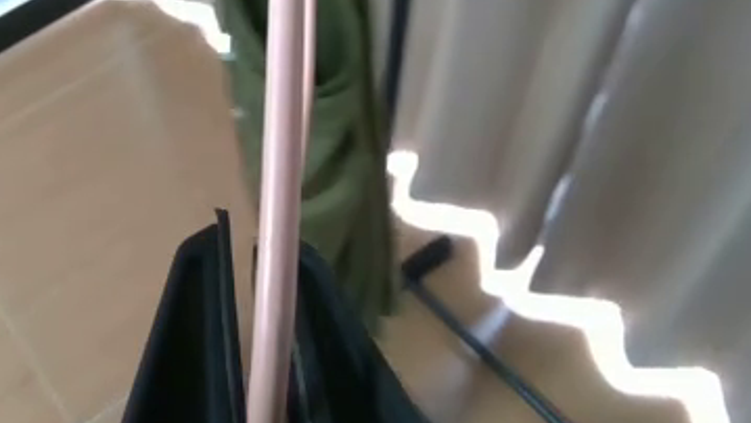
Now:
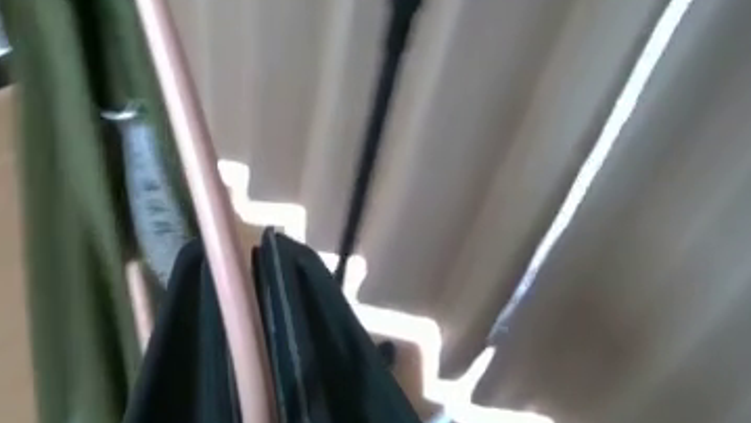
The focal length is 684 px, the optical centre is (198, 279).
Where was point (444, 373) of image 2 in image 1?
[501, 263]
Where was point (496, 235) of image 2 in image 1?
[544, 100]
